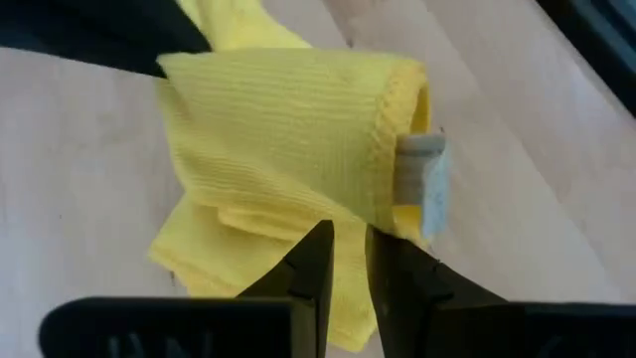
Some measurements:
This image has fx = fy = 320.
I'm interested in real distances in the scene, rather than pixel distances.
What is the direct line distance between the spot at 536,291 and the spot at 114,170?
About 232 mm, straight-line.
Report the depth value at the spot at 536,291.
135 mm.
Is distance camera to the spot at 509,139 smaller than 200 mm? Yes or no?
yes
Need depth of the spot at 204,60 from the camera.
Depth: 91 mm.
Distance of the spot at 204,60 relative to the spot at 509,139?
That's roughly 137 mm.
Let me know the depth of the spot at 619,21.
It's about 150 mm away.
